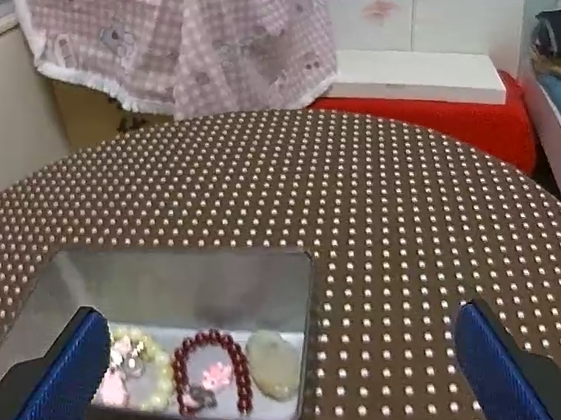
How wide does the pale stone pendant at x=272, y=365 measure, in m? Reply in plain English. The width of the pale stone pendant at x=272, y=365 is 0.028 m.
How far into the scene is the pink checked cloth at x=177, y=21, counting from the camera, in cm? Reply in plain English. The camera is separated from the pink checked cloth at x=177, y=21 by 87.6 cm.
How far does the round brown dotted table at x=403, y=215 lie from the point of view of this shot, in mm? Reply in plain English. Seen from the camera, the round brown dotted table at x=403, y=215 lies at a depth of 349 mm.
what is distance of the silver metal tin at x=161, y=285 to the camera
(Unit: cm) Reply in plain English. The camera is separated from the silver metal tin at x=161, y=285 by 25.3 cm.
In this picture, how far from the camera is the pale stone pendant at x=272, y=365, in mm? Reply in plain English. Looking through the camera, the pale stone pendant at x=272, y=365 is about 246 mm away.
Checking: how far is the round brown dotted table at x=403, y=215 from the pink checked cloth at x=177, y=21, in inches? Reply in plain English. The pink checked cloth at x=177, y=21 lies at a distance from the round brown dotted table at x=403, y=215 of about 27.1 in.
